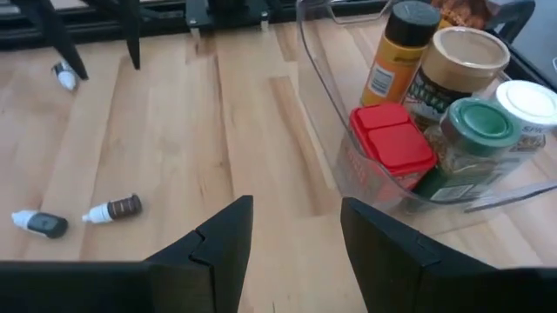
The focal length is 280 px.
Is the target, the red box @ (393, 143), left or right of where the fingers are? right
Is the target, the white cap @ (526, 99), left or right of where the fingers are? right
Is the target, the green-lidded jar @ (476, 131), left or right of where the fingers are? right
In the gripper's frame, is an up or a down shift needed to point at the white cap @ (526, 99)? up
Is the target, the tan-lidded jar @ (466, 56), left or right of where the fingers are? right
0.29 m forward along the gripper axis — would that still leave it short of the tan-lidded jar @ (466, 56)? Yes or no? no
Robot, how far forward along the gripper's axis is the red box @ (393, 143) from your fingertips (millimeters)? 101
